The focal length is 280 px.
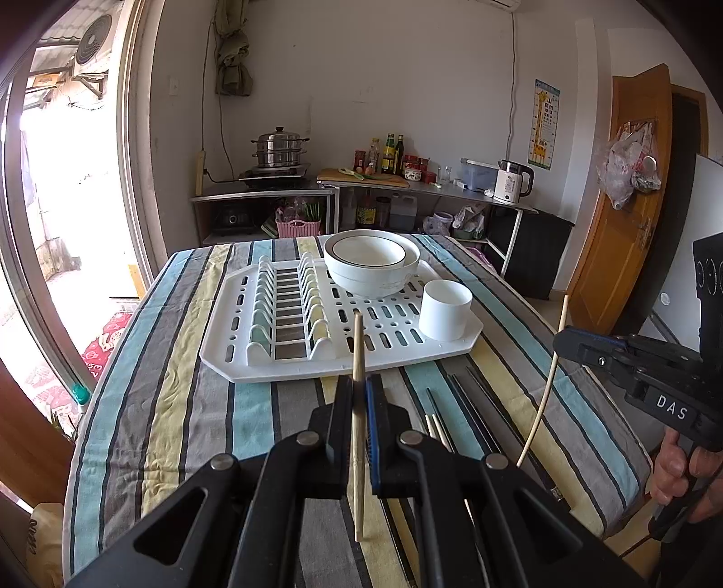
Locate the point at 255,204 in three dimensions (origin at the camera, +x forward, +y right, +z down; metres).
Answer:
(1.364, -0.555, -0.581)

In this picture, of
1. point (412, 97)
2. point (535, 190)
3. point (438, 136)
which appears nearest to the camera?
point (412, 97)

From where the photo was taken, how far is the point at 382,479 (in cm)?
6.8

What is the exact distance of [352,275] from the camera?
393 mm

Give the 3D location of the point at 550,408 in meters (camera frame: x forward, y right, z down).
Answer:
(0.286, 0.255, 0.128)

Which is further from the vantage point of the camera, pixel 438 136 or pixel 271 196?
pixel 438 136

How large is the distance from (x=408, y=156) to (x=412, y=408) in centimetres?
159.5

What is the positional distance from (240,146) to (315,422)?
1843mm

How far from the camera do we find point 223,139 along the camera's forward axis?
1.355 meters

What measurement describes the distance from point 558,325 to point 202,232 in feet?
7.746

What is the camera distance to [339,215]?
1.363 m

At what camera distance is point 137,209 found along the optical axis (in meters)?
0.841

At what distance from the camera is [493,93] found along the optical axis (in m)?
1.223

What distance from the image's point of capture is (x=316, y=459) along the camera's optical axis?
0.246 feet

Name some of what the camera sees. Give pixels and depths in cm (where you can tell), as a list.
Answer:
- wooden chopstick (358, 344)
- white cup (445, 310): 34.1 cm
- counter (407, 186): 121.1 cm
- white drying rack (253, 362): 30.8 cm

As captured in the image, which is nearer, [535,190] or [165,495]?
[165,495]

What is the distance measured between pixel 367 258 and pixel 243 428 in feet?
1.089

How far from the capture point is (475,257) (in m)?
0.644
